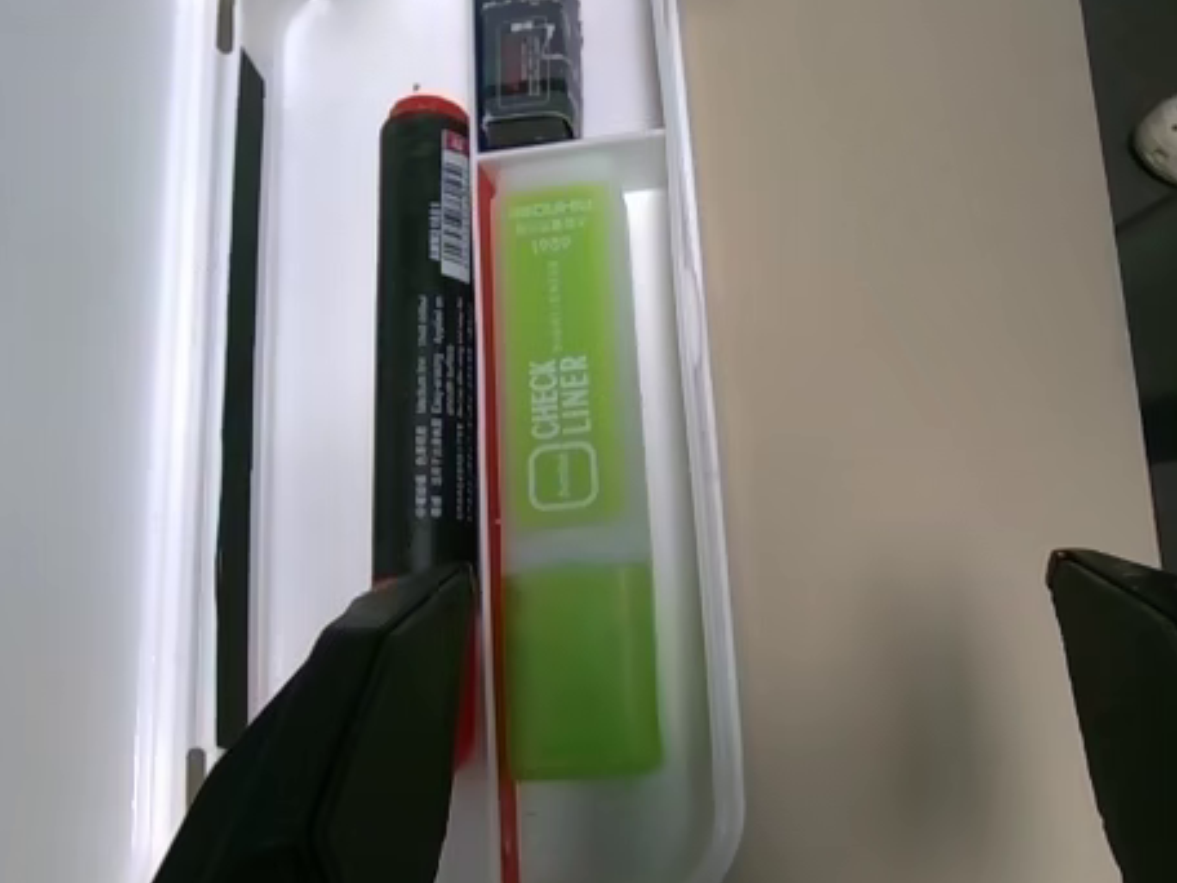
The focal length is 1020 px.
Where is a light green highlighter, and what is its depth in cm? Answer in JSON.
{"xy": [576, 525], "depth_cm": 16.7}
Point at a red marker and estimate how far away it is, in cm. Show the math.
Location: (424, 347)
Opposite edges: (378, 339), (473, 339)
Size in the image = 473 - 378 = 95 px
True size ≈ 1.7 cm
Depth = focal length × true size / size in the image = 1020 × 1.7 / 95 = 18.3 cm
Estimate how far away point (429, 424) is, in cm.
17.1
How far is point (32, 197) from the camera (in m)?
0.158
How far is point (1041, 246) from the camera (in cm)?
18.7
